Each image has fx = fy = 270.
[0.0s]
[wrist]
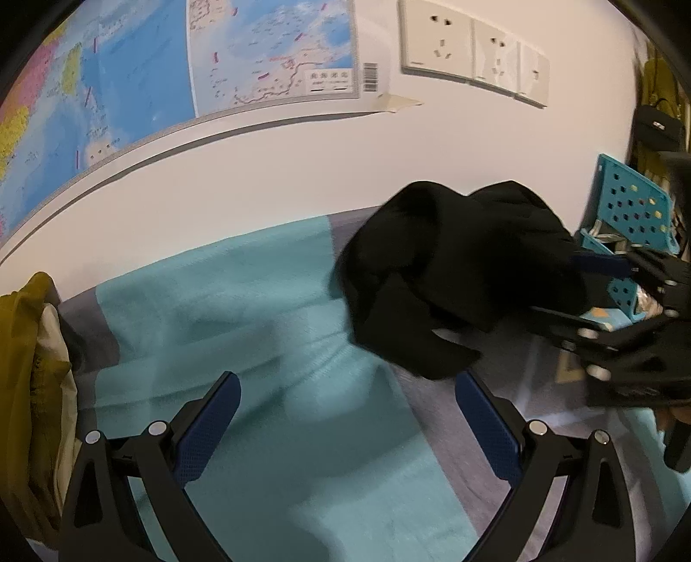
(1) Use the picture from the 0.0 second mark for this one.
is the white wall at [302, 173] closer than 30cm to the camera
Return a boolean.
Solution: true
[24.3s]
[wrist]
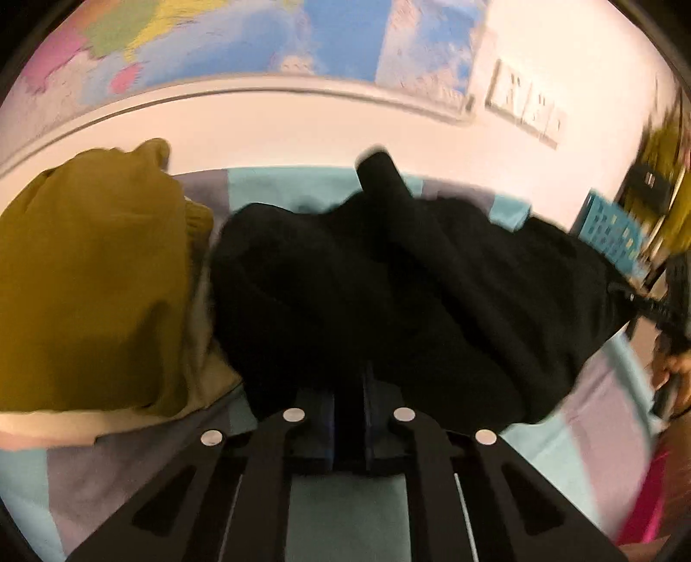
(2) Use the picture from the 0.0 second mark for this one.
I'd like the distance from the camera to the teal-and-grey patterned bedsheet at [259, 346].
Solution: roughly 18.8cm
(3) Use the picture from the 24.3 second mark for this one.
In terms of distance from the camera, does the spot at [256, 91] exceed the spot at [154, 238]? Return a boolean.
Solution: true
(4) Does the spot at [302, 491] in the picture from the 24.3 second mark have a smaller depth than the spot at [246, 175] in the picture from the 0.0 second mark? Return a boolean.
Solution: true
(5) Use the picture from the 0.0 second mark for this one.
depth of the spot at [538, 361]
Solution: roughly 16.8cm
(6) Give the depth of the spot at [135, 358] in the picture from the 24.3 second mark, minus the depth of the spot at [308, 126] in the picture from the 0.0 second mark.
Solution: -10.2cm
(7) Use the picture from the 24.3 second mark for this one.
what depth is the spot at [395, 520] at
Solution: roughly 10.8cm
